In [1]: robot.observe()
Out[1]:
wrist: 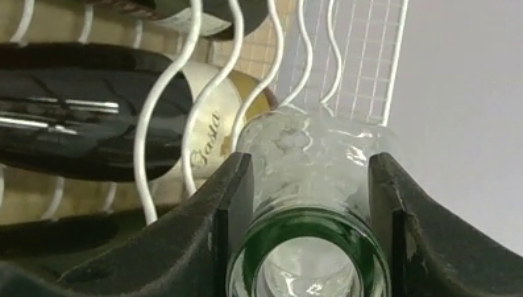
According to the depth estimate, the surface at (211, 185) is 12 cm from the camera.
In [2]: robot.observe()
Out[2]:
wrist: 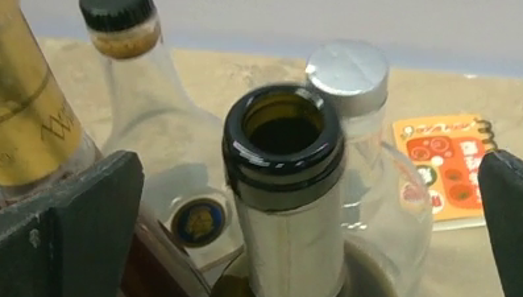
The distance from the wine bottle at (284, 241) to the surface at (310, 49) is 44 cm.
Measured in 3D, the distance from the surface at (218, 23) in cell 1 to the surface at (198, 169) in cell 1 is 9 cm.
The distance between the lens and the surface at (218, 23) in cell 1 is 34 cm.
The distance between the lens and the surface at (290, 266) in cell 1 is 13 cm.
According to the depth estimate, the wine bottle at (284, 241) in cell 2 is 15 cm from the camera.
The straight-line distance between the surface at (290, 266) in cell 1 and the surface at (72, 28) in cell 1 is 24 cm.
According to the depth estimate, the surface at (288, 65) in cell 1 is 58 cm from the camera.
